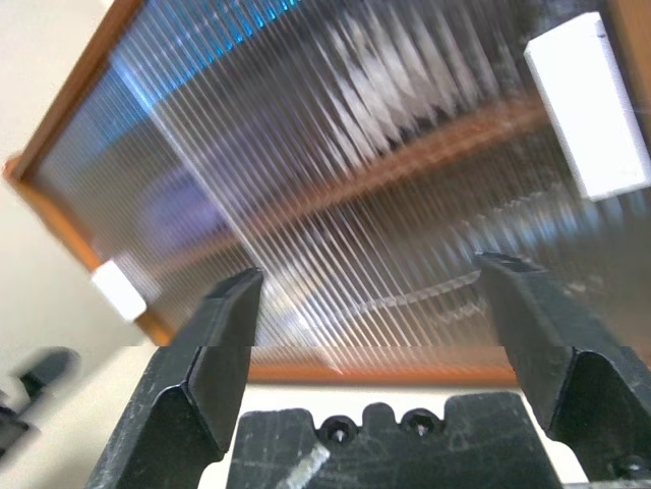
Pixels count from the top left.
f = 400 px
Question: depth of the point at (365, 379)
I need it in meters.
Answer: 0.304 meters

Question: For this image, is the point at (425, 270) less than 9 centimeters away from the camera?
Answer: No

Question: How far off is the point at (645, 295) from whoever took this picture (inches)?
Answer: 7.3 inches

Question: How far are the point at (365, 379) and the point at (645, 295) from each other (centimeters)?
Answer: 18.5 centimeters

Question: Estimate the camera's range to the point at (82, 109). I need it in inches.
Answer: 11.6 inches

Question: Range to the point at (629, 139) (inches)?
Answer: 6.0 inches

